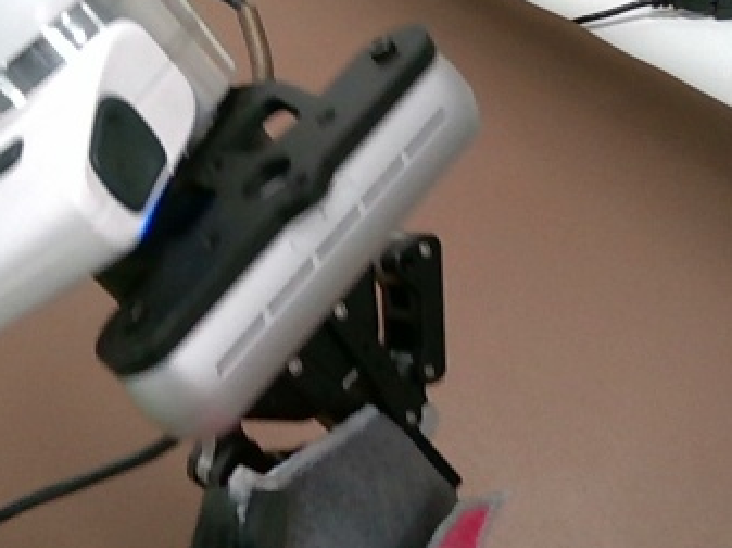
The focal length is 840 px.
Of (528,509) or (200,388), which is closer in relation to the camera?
(200,388)

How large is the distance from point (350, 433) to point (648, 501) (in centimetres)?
37.9

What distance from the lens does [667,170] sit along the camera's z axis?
2.222ft

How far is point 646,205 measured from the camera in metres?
0.66

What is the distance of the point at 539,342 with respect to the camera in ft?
2.03

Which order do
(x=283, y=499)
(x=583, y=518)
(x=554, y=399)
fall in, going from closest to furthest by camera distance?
(x=283, y=499), (x=583, y=518), (x=554, y=399)

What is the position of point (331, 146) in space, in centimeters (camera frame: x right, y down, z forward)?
(-0.8, -2.8, 18.7)

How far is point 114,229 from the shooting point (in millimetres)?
174

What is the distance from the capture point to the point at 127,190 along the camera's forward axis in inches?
7.12

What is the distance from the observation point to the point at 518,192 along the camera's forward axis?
0.69 metres

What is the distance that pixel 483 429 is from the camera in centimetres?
59.3

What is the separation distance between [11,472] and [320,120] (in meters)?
0.55

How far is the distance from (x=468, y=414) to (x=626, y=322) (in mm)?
131

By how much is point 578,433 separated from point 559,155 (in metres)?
0.24

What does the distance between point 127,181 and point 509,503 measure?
44.1cm

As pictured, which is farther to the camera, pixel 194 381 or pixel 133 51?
pixel 133 51

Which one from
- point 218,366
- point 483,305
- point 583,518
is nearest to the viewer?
point 218,366

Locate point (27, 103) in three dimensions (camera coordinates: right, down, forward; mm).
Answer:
(-80, -40, 191)

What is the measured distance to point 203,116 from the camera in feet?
0.71

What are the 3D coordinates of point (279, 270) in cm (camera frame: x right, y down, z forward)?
(-2.0, -0.1, 19.2)

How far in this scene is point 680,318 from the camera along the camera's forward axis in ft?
2.00

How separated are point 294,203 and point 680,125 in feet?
1.94

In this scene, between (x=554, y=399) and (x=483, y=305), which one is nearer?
(x=554, y=399)
